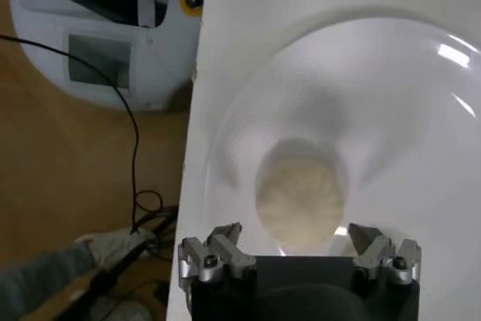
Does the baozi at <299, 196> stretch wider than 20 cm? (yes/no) No.
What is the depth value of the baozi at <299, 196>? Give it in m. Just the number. 0.278
